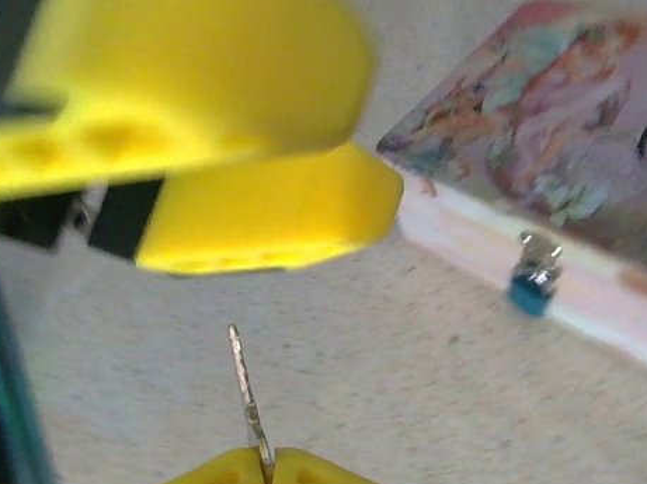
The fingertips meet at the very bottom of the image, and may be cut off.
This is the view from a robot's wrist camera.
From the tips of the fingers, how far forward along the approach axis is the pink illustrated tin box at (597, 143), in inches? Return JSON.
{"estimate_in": 9.2}
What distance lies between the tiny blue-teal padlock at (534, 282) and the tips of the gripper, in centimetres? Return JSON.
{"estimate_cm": 26.4}
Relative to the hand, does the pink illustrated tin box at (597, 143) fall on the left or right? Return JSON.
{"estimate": "right"}
